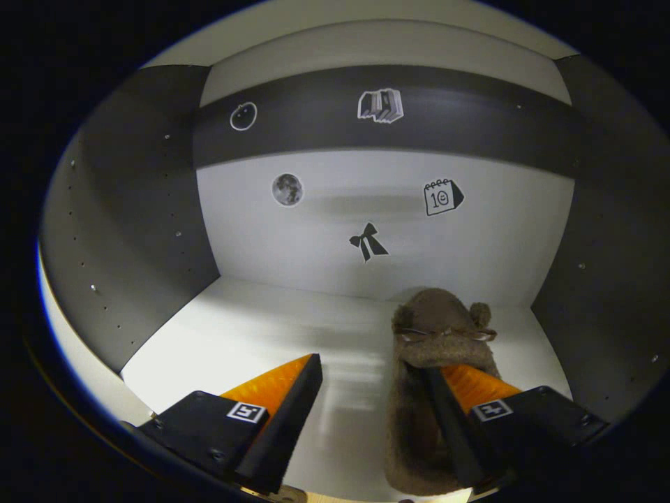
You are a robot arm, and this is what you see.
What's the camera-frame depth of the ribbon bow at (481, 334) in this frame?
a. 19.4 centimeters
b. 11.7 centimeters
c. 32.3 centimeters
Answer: b.
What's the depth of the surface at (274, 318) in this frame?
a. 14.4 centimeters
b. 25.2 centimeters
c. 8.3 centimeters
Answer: b.
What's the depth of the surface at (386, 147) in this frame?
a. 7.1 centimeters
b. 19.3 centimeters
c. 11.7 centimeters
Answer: b.
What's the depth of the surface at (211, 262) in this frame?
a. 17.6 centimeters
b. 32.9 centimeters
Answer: b.
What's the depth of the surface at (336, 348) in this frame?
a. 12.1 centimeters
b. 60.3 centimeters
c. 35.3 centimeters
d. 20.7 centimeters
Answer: d.
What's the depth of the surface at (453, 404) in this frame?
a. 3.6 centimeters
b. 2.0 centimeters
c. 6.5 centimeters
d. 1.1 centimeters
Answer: c.
